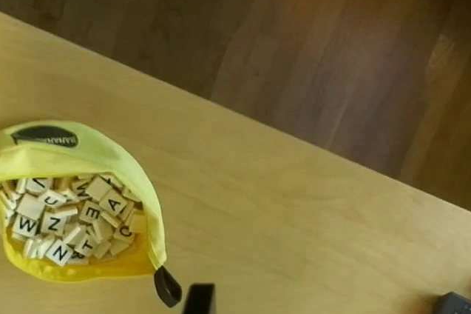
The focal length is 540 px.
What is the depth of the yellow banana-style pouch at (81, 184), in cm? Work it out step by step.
Actual size ≈ 13.7 cm
Opposite edges: (61, 281), (93, 129)
Size in the image = √((93 - 61)² + (281 - 129)²) = 155 px
Depth = focal length × actual size / size in the image = 540 × 13.7 / 155 = 47.7 cm
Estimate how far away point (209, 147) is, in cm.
52.5
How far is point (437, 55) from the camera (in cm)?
141.2
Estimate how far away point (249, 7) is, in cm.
122.9
